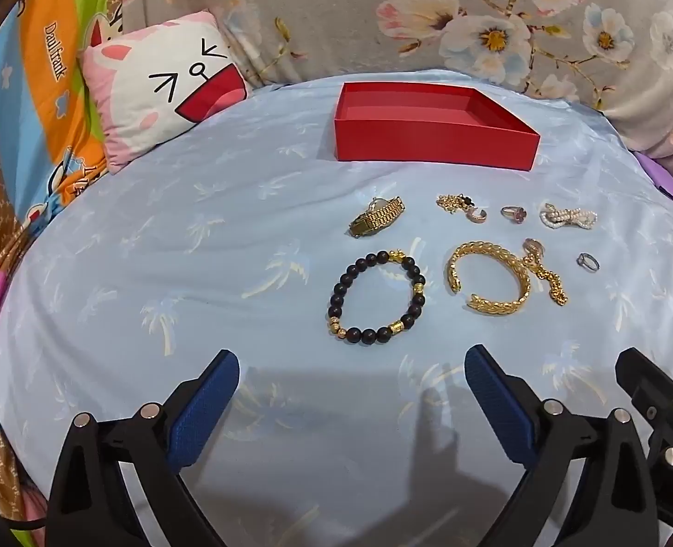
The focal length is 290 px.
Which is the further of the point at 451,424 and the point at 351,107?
the point at 351,107

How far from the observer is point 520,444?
0.058 m

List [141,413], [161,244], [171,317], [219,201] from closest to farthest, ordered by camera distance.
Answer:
[141,413], [171,317], [161,244], [219,201]

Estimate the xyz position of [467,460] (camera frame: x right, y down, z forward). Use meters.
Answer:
(0.060, 0.088, 0.102)

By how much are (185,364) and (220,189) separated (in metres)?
0.198

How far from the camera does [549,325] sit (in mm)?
142

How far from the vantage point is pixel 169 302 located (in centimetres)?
17.9

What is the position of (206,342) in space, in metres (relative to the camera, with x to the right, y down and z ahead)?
(-0.079, 0.042, 0.157)

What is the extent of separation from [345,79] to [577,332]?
64.6cm

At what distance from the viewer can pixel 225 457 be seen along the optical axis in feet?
0.365

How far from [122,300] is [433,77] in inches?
27.06

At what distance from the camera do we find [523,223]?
8.26 inches

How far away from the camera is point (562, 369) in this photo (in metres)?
0.121

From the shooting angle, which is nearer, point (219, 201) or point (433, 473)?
point (433, 473)

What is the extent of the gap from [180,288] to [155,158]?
0.361m

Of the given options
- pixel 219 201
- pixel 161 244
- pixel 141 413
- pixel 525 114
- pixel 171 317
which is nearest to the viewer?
pixel 141 413

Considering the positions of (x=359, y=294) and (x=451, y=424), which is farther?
(x=359, y=294)

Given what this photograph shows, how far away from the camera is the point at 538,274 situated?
17.0 cm

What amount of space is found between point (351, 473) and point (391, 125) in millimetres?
294

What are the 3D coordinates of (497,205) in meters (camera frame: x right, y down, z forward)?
(0.148, -0.063, 0.229)

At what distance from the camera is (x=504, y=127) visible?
1.042 feet

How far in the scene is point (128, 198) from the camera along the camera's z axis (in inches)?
11.99

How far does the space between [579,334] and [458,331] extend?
3.57 inches
